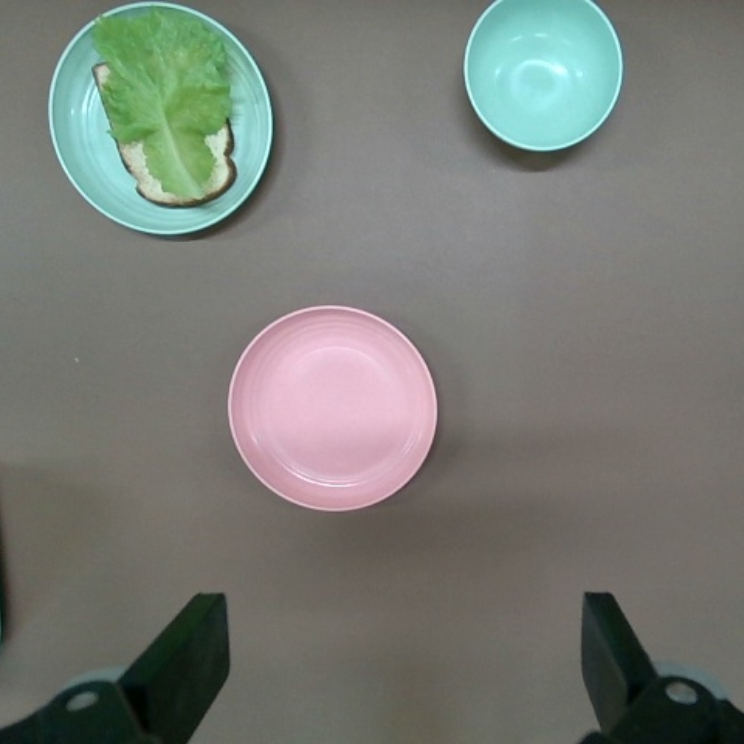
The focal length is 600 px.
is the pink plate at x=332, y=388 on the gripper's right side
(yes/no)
no
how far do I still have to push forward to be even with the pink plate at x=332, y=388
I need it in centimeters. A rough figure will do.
43 cm
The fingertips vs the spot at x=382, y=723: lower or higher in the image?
higher
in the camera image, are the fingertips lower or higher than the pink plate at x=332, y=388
lower
